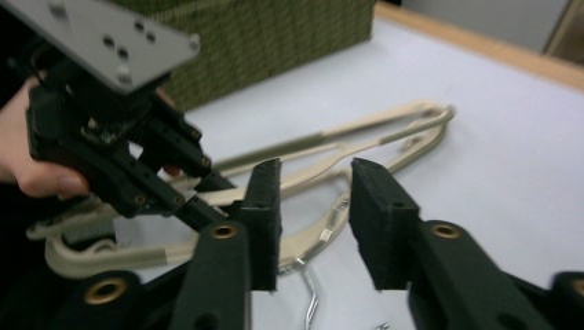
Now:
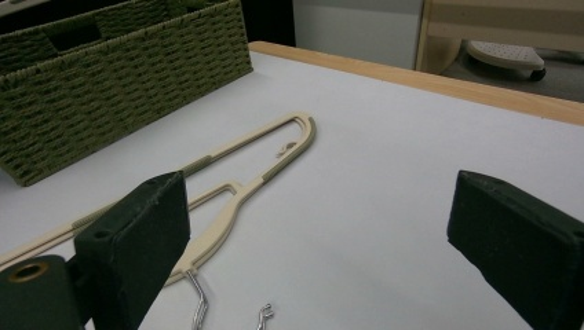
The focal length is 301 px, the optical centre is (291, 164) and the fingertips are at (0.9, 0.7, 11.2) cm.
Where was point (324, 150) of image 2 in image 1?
[454, 155]
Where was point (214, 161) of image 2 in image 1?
[324, 142]
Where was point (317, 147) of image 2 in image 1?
[446, 149]
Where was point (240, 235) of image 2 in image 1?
[350, 235]
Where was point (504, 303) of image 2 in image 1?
out of view
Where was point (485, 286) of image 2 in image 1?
out of view
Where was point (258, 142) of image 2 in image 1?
[379, 129]
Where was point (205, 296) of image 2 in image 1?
[316, 292]
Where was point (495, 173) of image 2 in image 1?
out of view
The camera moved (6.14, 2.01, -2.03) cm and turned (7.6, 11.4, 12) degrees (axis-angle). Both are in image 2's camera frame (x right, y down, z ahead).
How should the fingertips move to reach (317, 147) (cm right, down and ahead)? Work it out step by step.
In image 1: (446, 149)
Lens distortion: small
Without the rotation = (446, 149) rotated by (-7.6, -11.4, -12) degrees = (374, 165)
Parallax in x = 374 - 317 = 57 px
Pixels from centre = 374 - 291 = 83 px
Depth = (focal length · move right - pixels from centre · move ahead) / parallax = (301 · 6.14 - 83 · (-2.03)) / 57 = (1848.14 - (-168.49)) / 57 = 2016.63 / 57 = 35.4 cm
Right of the camera = (x - centre x) · depth / focal length = (317 - 291) · 35.4 / 301 = 3.1 cm
Down from the camera = (y - centre y) · depth / focal length = (147 - 164) · 35.4 / 301 = -2.0 cm
From the fingertips = (right, down, depth) - fingertips = (3.1, -2.0, 35.4) - (0.9, 0.7, 11.2) = (2.2, -2.7, 24.2) cm
Would closing now pinch that exact spot? no
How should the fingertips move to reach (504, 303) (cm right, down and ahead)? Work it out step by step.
In image 1: out of view, so can't triangulate
Depth by eye ≈ 19.3 cm
Right of the camera ≈ 13.9 cm
Down from the camera ≈ 9.0 cm
From the fingertips = (right, down, depth) - fingertips = (13.9, 9.0, 19.3) - (0.9, 0.7, 11.2) = (13.0, 8.3, 8.1) cm
Would closing now pinch that exact spot? no
